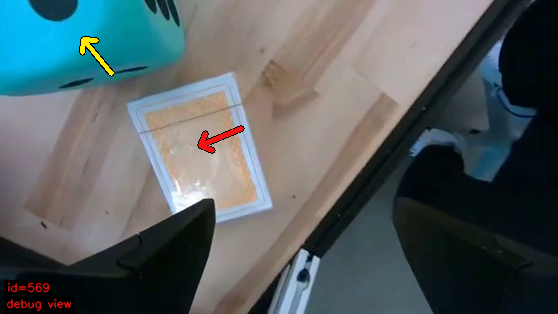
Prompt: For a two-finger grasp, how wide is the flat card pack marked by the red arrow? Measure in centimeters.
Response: To grasp the flat card pack marked by the red arrow, the gripper must open about 6.5 cm.

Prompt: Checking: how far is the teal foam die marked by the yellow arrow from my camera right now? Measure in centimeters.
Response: From where the picture was taken, the teal foam die marked by the yellow arrow is about 9.9 cm away.

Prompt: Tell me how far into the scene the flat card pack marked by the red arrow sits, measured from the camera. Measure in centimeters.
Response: From where the picture was taken, the flat card pack marked by the red arrow is about 17.4 cm away.

